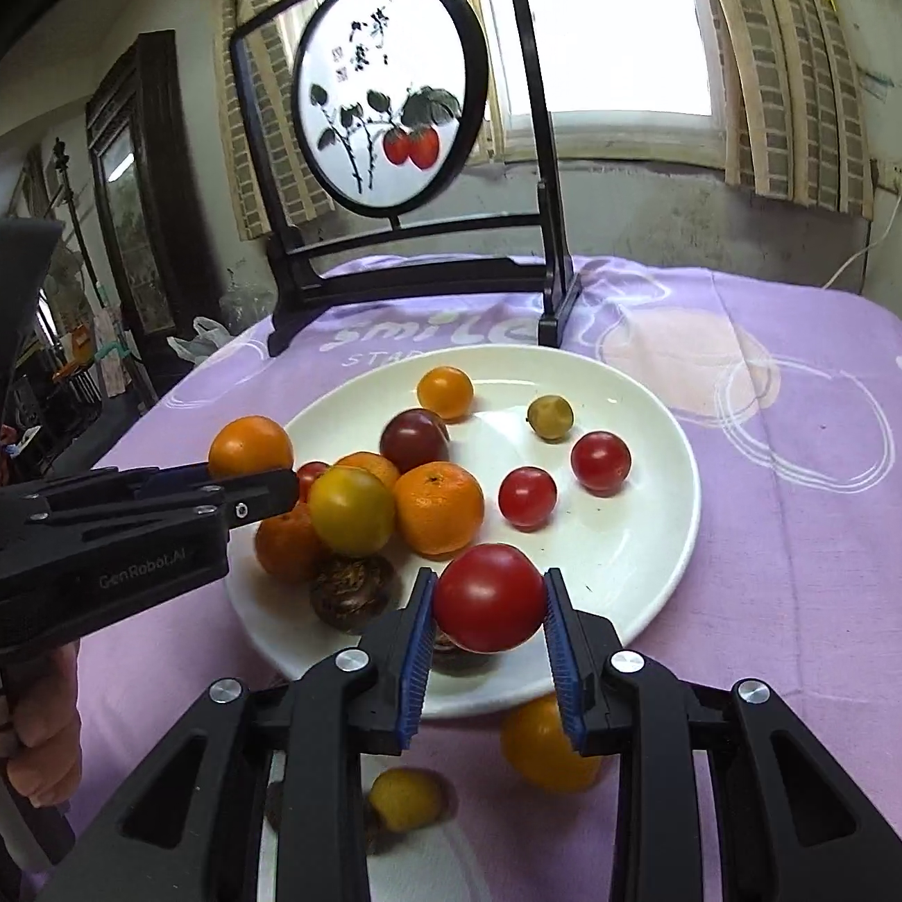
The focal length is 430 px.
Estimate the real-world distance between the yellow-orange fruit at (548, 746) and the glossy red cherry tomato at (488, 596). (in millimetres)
Approx. 62 millimetres
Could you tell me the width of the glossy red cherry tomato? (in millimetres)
Approx. 30 millimetres
